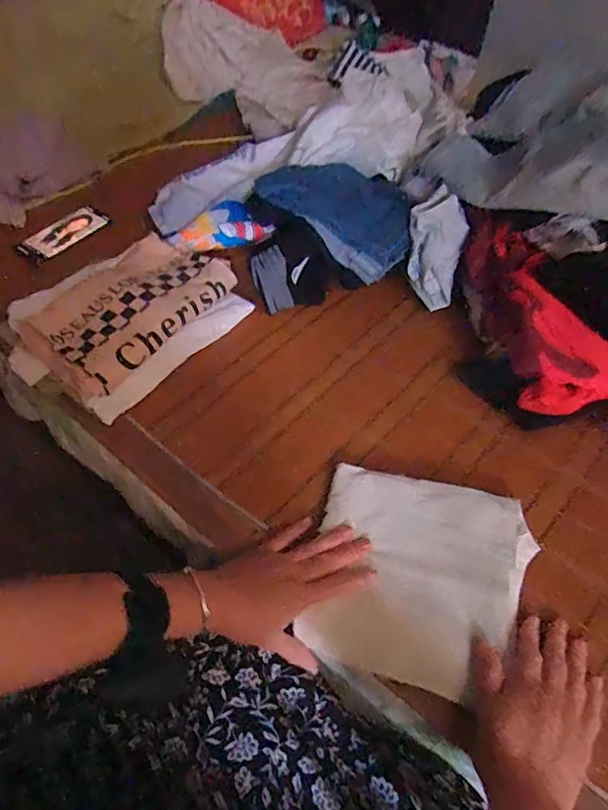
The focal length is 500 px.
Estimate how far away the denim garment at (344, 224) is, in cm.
74.0
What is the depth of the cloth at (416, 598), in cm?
50.1
